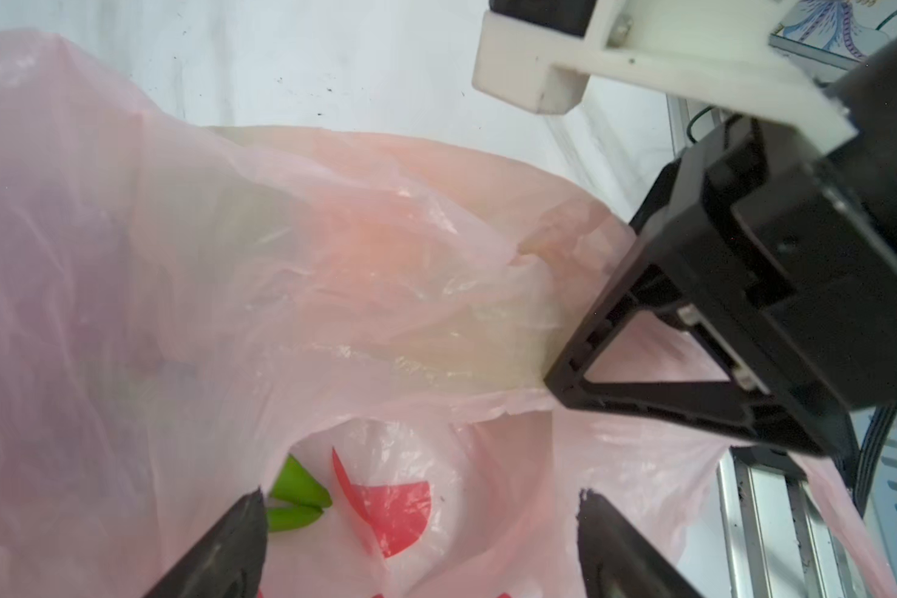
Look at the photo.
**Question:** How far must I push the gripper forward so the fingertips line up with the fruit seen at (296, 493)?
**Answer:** Around 5.1 cm to go.

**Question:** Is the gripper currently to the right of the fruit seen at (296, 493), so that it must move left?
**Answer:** yep

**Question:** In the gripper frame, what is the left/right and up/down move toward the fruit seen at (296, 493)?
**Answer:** Move the gripper 5.2 cm left and 5.7 cm down.

